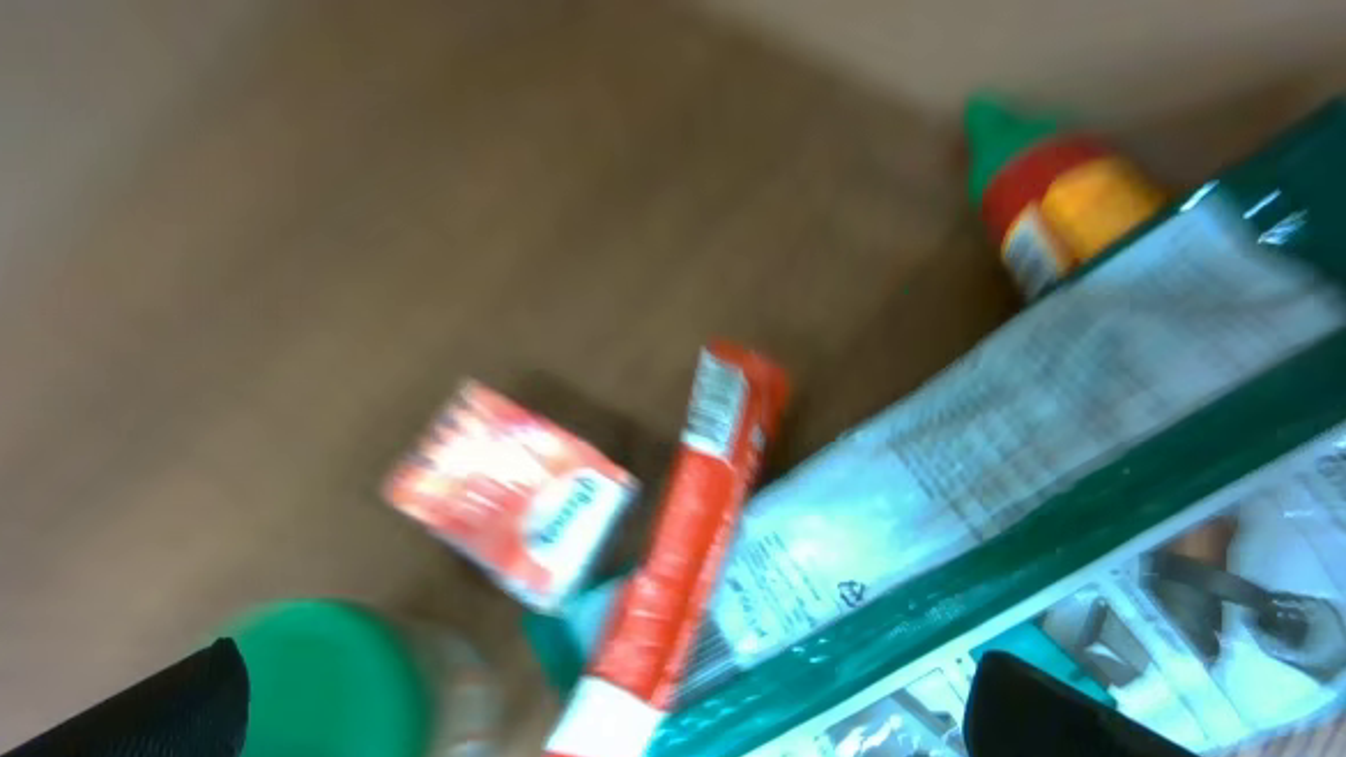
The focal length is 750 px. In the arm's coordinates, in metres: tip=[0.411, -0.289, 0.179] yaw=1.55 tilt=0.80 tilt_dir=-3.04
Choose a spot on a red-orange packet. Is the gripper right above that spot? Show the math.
Red-orange packet: pixel (622, 698)
Where the gripper would land: (664, 692)
Offset right in the image ≈ -0.011 m
Offset up in the image ≈ -0.002 m
Image right, in the arm's axes = (cos(yaw), sin(yaw)) = (cos(1.55), sin(1.55)) = (0.021, 1.000)
Image up, in the arm's axes = (-sin(yaw), cos(yaw)) = (-1.000, 0.021)
Move = offset right · image right + offset up · image up = -0.011 · (0.021, 1.000) + (-0.002) · (-1.000, 0.021) = (0.002, -0.011) m
Target = tip + move = (0.411, -0.289) + (0.002, -0.011) = (0.413, -0.300) m
Length of the move = √(0.002² + (-0.011)²) = 0.011 m
Lined up (within 0.02 m)? 0.011 < 0.02, so yes
